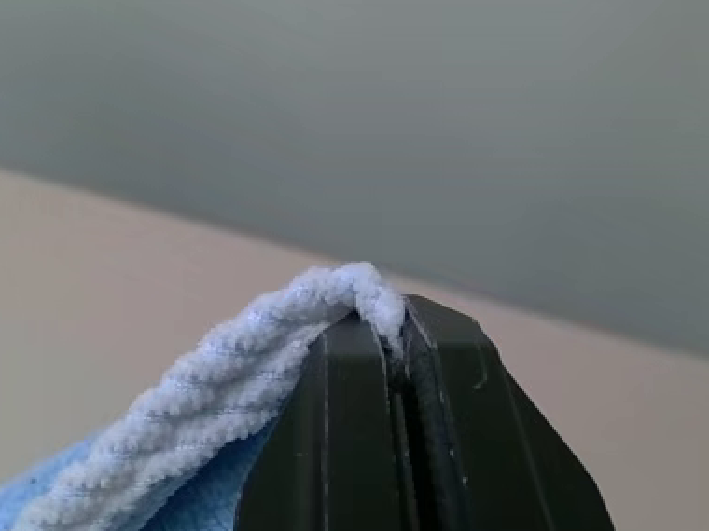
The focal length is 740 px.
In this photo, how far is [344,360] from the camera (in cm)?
7.8

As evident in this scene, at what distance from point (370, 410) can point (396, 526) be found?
1.3 cm

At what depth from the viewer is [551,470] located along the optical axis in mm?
67

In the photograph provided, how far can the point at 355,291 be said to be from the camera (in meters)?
0.09

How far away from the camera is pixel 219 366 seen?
3.52 inches

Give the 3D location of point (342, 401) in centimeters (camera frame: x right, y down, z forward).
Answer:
(-0.1, 1.3, 7.2)

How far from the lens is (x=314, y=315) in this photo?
0.296 feet

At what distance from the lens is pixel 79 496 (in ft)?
0.24

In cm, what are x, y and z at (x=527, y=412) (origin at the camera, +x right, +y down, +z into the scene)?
(1.7, 1.4, 7.2)

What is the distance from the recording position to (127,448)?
88 millimetres

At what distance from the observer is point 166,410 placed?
0.290 ft

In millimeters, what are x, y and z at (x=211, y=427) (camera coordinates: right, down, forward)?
(-18, 20, 89)

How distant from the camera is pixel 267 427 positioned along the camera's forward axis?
0.310 feet
